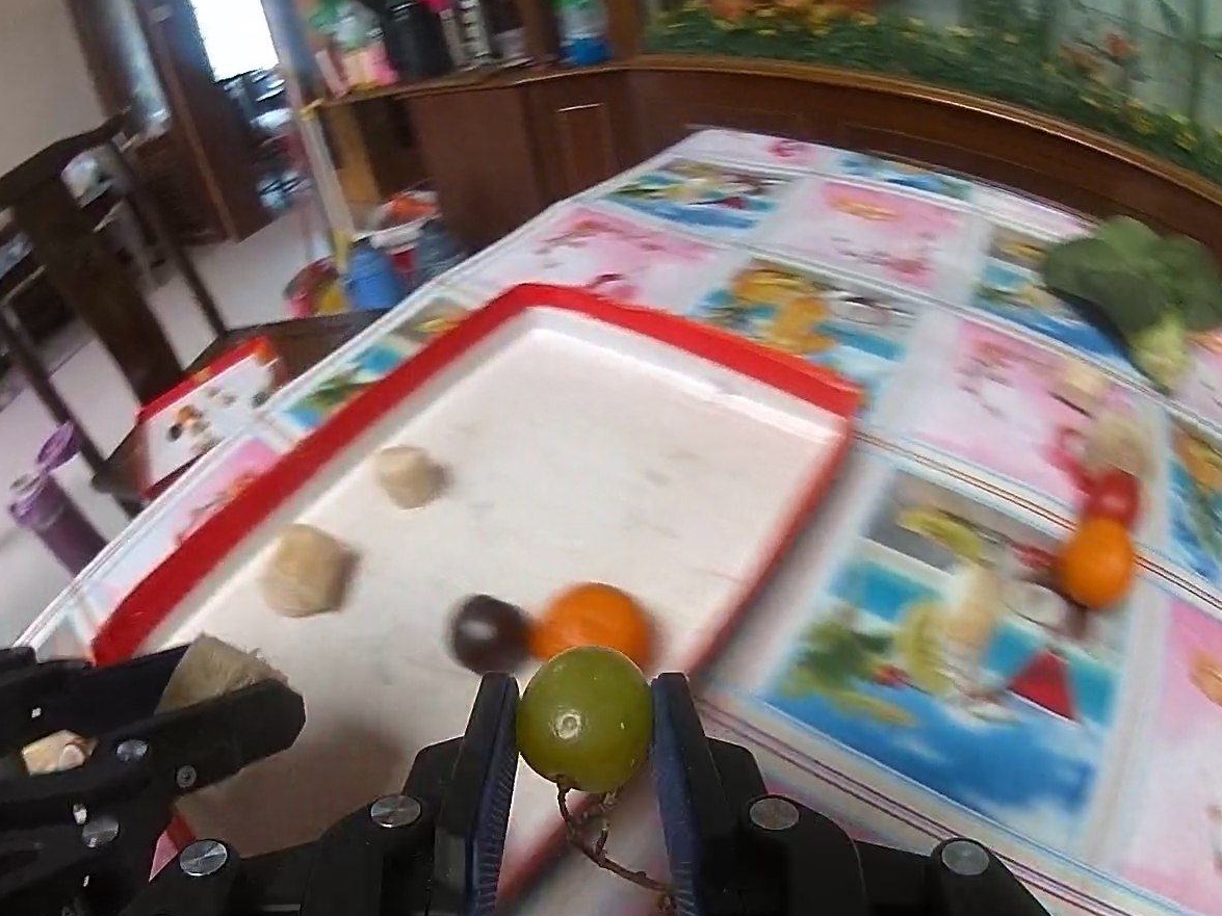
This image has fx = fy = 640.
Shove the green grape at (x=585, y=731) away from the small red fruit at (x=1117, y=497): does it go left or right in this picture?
left
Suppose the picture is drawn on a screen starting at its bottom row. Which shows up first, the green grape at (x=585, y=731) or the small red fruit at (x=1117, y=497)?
the green grape
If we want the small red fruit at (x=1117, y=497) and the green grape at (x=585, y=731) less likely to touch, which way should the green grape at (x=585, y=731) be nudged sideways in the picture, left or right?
left
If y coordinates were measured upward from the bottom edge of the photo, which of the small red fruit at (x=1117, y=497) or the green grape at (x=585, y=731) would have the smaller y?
the green grape
